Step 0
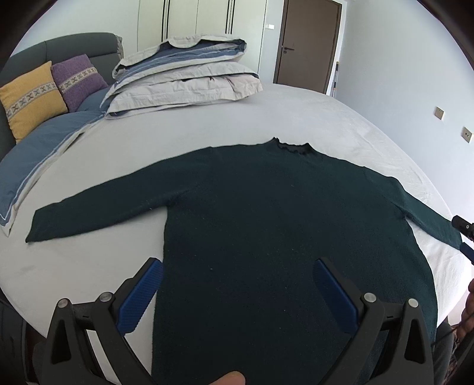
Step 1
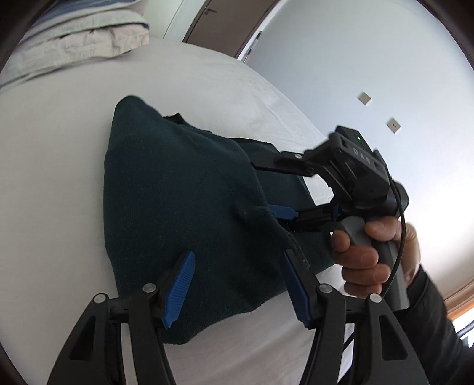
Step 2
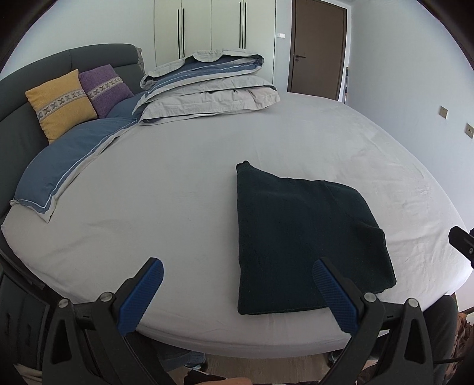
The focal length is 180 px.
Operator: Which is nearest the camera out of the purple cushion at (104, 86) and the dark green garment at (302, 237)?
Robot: Between the purple cushion at (104, 86) and the dark green garment at (302, 237), the one that comes first in depth is the dark green garment.
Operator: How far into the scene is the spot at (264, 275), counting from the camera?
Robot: The distance from the camera to the spot at (264, 275) is 22 cm.
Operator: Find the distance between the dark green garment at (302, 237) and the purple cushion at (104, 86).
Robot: As the crow flies, the dark green garment at (302, 237) to the purple cushion at (104, 86) is 140 cm.
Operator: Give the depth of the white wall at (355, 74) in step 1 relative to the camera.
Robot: The distance between the camera and the white wall at (355, 74) in step 1 comes out to 98 cm.
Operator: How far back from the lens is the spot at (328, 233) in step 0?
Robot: The distance between the camera and the spot at (328, 233) in step 0 comes out to 25 cm.
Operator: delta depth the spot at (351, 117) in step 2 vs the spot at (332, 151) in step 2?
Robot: Subtracting the depth of the spot at (332, 151) in step 2 from that of the spot at (351, 117) in step 2 gives 37 cm.
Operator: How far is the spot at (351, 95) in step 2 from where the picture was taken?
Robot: By my estimate, the spot at (351, 95) in step 2 is 205 cm from the camera.
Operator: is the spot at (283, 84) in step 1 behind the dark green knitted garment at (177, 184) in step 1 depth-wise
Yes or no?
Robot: Yes.
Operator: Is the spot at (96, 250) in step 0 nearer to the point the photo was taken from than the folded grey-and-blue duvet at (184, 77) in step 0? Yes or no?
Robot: Yes.
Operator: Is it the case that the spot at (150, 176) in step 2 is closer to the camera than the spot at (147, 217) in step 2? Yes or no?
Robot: No.
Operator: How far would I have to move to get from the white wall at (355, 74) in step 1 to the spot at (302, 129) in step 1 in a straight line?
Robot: Going straight from the white wall at (355, 74) in step 1 to the spot at (302, 129) in step 1 covers 122 cm.
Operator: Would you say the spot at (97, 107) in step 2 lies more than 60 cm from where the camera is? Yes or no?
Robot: Yes.
